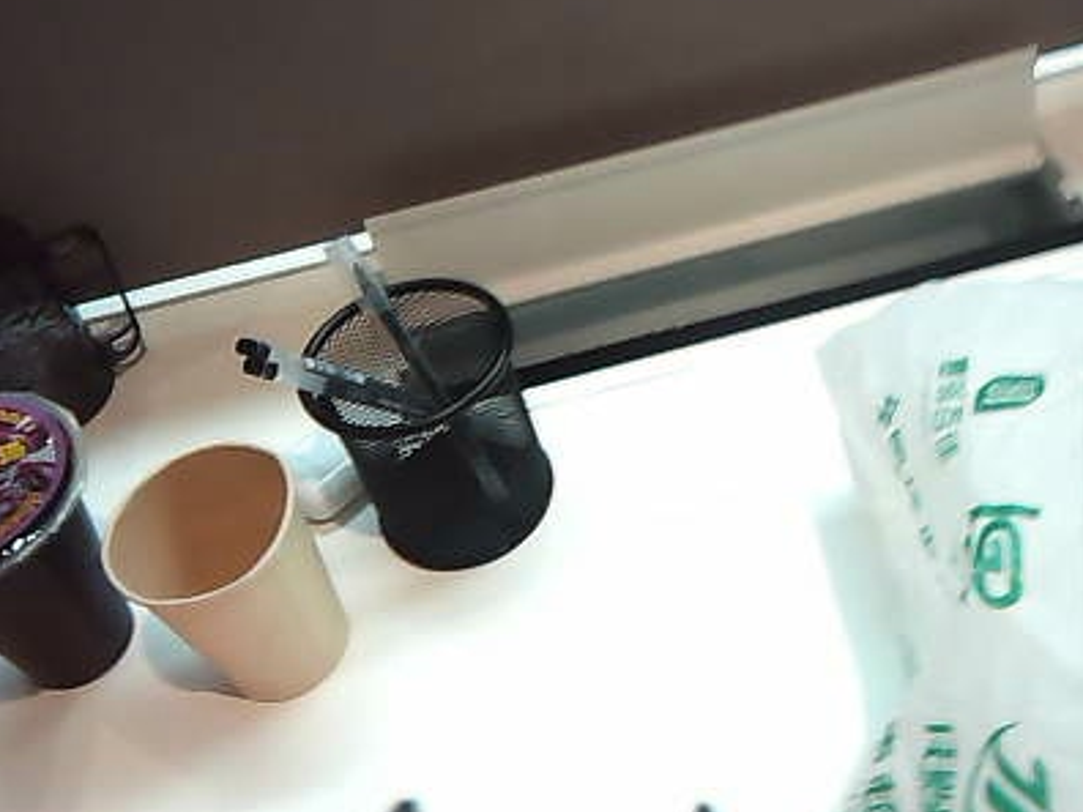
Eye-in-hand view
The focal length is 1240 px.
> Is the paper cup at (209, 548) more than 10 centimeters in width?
no
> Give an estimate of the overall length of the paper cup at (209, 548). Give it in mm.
about 106 millimeters
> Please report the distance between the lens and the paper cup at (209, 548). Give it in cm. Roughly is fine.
about 52 centimeters
